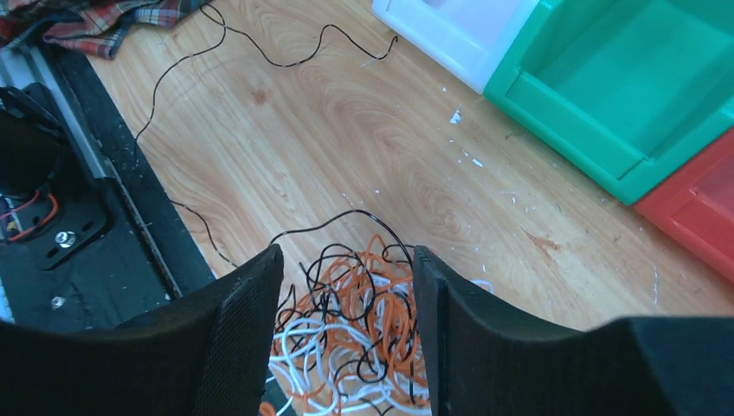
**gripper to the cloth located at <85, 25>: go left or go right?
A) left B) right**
A)

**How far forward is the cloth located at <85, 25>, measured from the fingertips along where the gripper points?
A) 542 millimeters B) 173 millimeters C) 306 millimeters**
C)

